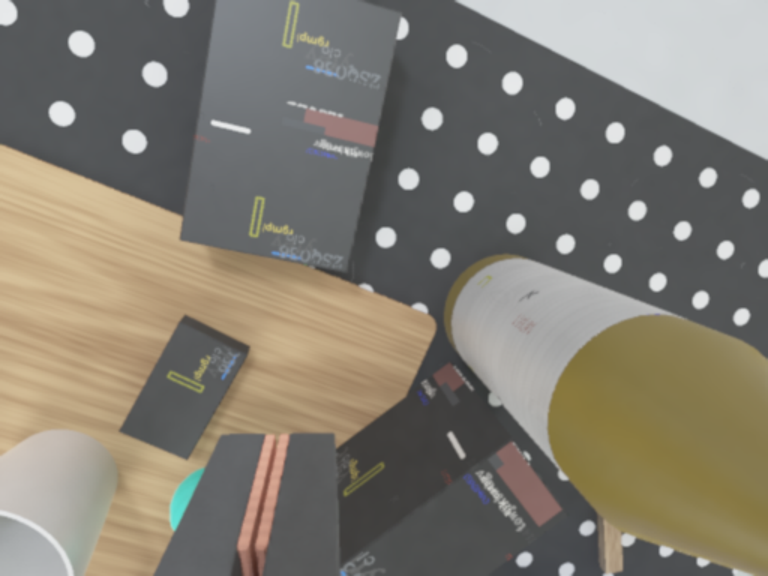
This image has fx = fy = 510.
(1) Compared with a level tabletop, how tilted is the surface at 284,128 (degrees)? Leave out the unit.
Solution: 0
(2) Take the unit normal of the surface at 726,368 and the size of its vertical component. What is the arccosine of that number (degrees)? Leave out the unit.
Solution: 64
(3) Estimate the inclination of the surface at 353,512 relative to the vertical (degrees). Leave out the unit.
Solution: 0
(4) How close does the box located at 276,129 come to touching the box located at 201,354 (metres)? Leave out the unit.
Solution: 0.043
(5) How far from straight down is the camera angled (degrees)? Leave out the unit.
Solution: 16
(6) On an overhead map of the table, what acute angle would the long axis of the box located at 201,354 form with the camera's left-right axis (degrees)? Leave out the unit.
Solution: 59
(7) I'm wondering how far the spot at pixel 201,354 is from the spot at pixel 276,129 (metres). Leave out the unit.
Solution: 0.113
